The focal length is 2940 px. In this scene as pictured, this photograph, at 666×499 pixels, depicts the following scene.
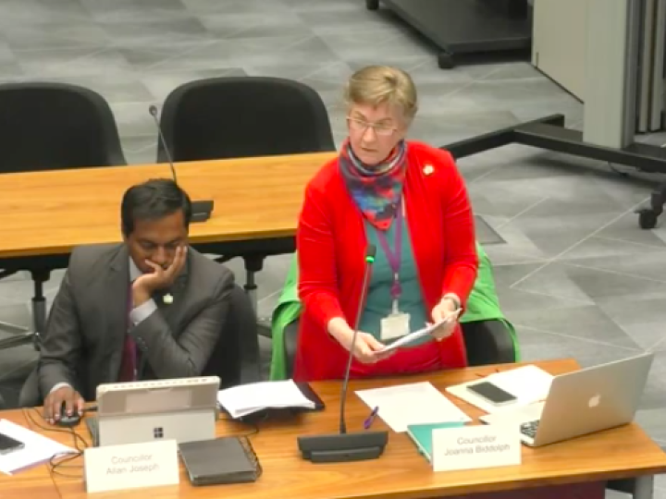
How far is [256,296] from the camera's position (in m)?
11.8

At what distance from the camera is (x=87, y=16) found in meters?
22.4

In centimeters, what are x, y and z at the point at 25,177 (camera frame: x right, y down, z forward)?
(-109, -25, 1039)

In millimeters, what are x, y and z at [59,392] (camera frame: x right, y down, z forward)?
(-686, 358, 7366)

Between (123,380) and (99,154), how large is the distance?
321 centimetres

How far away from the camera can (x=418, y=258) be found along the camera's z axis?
7.74 m

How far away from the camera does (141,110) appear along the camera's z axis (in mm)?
17342

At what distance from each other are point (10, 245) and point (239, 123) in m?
2.35

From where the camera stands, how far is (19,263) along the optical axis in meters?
10.3

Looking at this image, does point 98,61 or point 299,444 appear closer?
point 299,444

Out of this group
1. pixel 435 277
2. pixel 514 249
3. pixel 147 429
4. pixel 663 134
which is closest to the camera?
pixel 147 429

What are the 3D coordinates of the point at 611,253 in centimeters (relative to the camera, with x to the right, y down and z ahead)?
(125, 2, 1314)

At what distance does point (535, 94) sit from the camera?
59.2 ft

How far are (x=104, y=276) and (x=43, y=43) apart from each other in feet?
42.5

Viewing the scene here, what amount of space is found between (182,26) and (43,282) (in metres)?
10.9

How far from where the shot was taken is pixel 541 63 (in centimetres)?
1894

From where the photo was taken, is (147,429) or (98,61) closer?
(147,429)

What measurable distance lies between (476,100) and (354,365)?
394 inches

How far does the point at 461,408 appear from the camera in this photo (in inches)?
288

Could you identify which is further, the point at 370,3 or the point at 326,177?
the point at 370,3

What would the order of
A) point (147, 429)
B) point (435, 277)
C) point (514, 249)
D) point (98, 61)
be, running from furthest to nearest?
point (98, 61)
point (514, 249)
point (435, 277)
point (147, 429)

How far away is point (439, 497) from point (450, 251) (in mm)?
1334

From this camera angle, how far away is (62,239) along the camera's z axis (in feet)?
30.4
